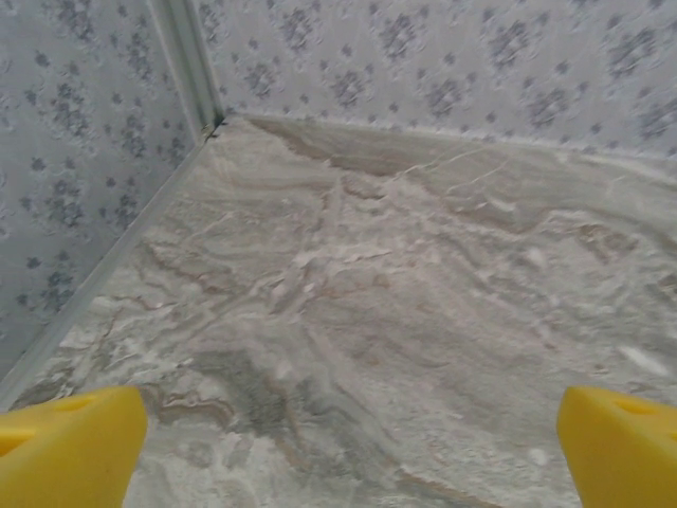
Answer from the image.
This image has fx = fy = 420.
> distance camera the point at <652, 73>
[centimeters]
41.5 cm.
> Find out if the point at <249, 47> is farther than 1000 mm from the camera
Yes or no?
No.
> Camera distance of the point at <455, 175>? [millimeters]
445 mm.
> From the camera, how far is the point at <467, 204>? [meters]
0.414 m.
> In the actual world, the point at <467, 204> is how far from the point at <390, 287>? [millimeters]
131 mm.
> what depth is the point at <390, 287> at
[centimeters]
35.0 cm.
